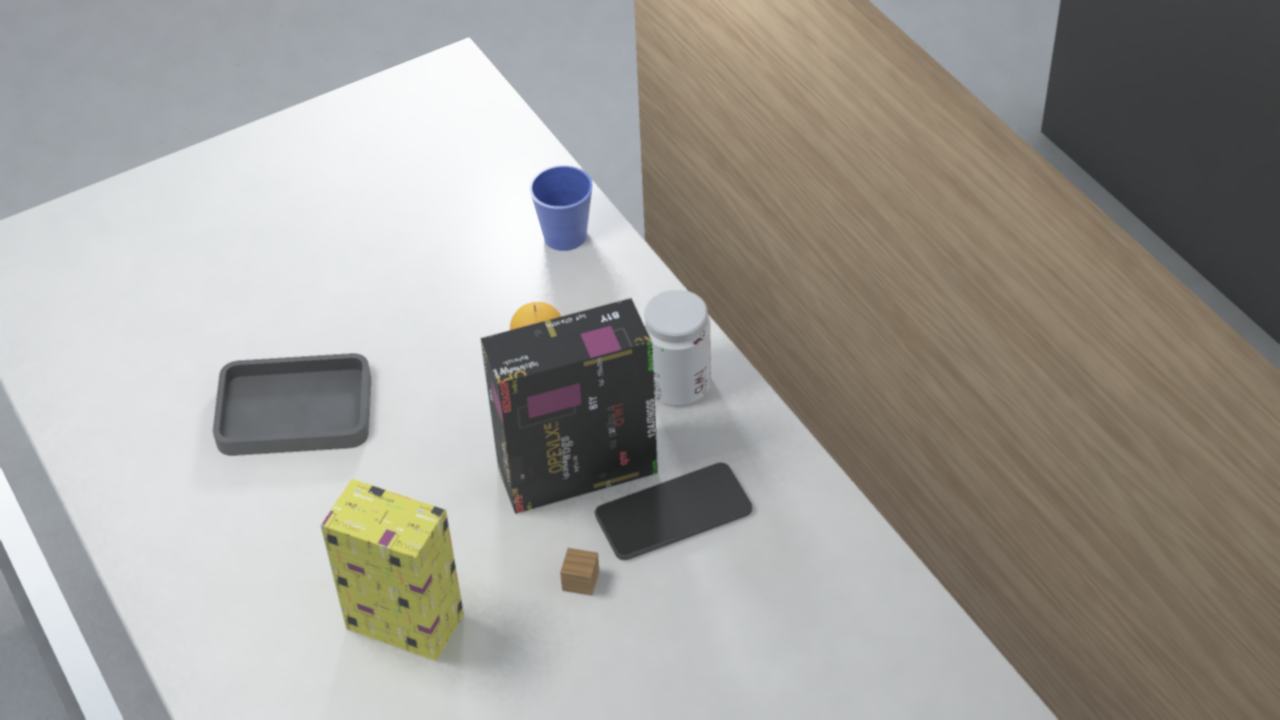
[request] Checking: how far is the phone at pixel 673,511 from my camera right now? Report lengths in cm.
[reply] 205
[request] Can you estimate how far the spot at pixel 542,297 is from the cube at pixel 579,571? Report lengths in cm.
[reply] 41
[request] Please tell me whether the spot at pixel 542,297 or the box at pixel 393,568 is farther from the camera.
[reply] spot at pixel 542,297
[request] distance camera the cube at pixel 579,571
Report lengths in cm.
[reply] 197
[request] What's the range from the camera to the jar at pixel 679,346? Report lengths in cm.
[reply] 208
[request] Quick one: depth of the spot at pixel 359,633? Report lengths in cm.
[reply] 197
